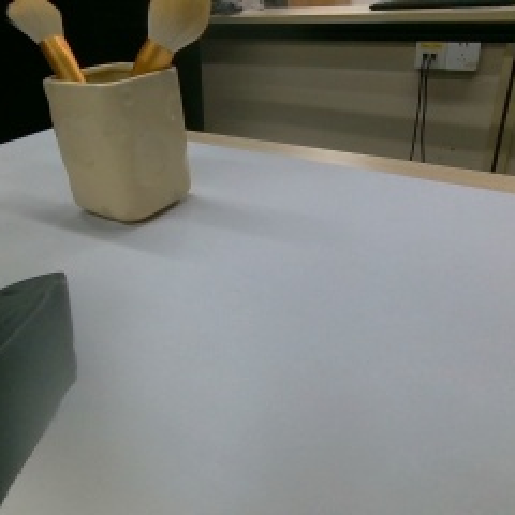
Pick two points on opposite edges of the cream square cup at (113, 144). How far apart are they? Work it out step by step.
Real size ≈ 9.6 cm
Opposite edges: (63, 157), (183, 127)
Apparent size = sqrt((183 - 63)^2 + (157 - 127)^2) = 124 px
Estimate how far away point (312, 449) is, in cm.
18.5
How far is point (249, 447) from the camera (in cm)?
18.8
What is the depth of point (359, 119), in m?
1.52
